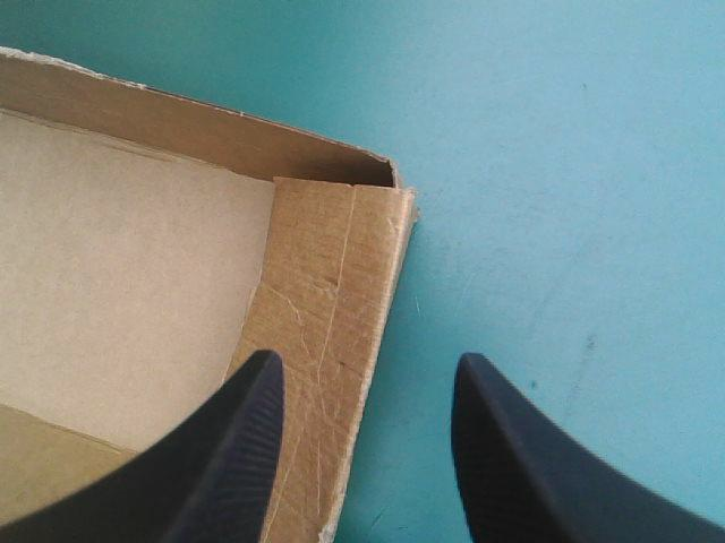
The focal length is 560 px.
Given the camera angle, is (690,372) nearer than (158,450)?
No

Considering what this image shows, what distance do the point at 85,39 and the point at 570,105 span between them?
11.58 inches

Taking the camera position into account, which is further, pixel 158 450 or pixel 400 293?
pixel 400 293

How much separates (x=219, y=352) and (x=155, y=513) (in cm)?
26.1

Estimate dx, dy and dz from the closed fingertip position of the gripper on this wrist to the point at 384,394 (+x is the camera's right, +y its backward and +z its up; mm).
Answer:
(12, -190, -51)

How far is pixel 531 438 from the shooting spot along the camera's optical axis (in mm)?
85

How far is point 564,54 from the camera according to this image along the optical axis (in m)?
0.315

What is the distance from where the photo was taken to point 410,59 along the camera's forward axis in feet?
1.070

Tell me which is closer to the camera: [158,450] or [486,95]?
[158,450]

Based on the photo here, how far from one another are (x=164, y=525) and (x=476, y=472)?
2.31 inches

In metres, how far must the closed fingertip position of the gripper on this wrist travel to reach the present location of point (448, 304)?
0.196

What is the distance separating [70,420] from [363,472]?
0.170 meters

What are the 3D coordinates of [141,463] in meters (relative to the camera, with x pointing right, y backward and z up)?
(-0.030, -0.077, -0.030)

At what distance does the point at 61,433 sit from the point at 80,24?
0.247 metres

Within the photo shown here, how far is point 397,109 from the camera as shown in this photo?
325mm

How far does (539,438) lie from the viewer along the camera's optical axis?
8.5 cm

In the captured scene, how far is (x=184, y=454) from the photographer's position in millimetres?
79

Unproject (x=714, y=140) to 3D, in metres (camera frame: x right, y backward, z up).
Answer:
(0.188, -0.301, 0.056)

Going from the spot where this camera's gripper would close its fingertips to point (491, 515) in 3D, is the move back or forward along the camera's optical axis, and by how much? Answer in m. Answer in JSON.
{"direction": "back", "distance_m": 0.031}

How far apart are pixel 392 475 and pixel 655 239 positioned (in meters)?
0.191

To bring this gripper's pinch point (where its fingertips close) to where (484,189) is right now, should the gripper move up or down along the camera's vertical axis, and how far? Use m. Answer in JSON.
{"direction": "up", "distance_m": 0.064}

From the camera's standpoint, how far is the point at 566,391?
0.300 m

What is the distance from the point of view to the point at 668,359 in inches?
11.61

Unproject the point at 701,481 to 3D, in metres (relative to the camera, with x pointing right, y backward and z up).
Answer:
(0.174, -0.288, -0.121)

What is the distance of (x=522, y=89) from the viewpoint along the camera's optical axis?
12.47 inches
